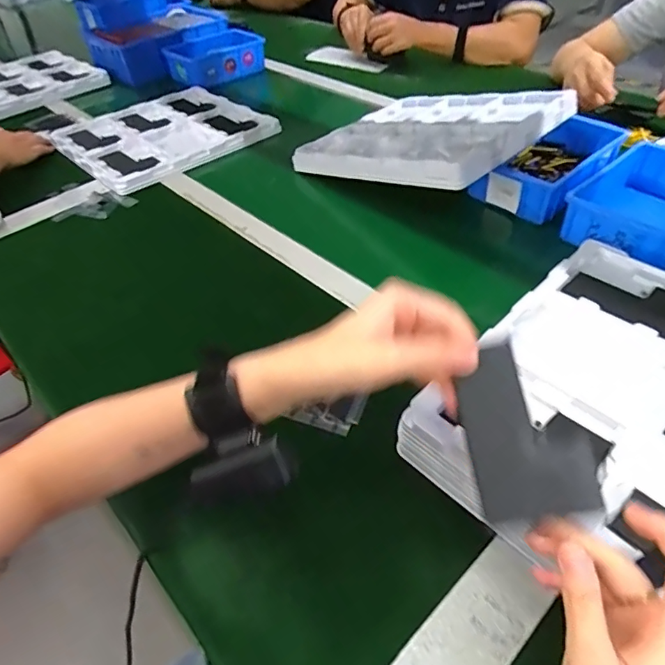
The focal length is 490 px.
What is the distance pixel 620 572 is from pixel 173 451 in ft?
0.893

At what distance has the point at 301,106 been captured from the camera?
1503mm

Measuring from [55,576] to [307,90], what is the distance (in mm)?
1447

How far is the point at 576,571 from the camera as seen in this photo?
234mm

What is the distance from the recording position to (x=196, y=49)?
1.205 meters

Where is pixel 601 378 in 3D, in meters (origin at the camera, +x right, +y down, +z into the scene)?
(0.218, 0.037, 0.394)

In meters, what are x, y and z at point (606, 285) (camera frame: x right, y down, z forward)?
(0.267, -0.046, 0.473)

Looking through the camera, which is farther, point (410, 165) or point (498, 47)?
point (498, 47)

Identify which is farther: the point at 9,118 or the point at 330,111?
the point at 330,111

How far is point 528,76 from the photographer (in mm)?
1098

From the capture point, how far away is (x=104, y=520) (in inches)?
44.10

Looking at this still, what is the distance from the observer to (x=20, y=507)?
1.011 ft

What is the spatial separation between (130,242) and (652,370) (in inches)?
26.93

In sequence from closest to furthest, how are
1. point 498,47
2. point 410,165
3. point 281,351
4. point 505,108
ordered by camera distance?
point 281,351 < point 410,165 < point 505,108 < point 498,47

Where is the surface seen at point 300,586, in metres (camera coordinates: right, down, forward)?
(-0.023, 0.188, 0.359)

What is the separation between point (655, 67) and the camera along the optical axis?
974 millimetres

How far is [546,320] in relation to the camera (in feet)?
1.443

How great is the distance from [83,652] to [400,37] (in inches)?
59.82

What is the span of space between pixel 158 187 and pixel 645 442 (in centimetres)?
72.4

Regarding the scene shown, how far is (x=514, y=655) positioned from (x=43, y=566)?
44.08 inches

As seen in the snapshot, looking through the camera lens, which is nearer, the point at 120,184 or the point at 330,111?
the point at 120,184

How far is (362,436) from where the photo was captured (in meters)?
0.417

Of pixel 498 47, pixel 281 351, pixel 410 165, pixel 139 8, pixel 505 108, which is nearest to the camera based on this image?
pixel 281 351
